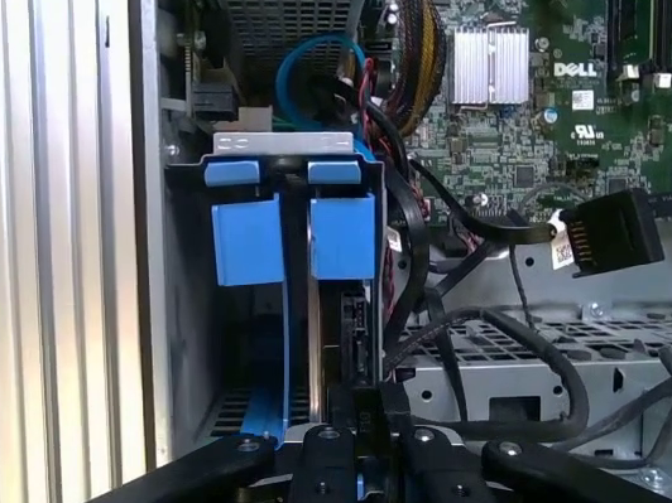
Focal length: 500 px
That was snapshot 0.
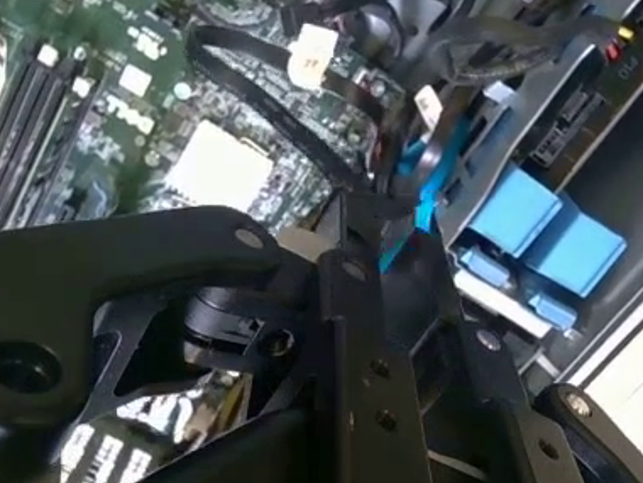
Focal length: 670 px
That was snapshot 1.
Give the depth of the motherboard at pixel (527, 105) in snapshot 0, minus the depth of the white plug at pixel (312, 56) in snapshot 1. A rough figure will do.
6 cm.
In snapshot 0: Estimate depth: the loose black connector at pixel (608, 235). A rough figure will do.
~9 cm.
